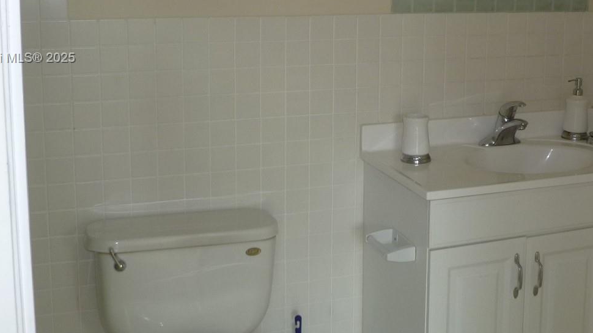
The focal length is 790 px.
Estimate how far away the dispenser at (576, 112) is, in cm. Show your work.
Edge pixels: (580, 77), (573, 140)
Actual size ≈ 21.7 cm
Apparent size = √((580 − 573)² + (140 − 77)²) = 63 px
Distance = focal length × actual size / apparent size = 790 × 21.7 / 63 = 272.1 cm
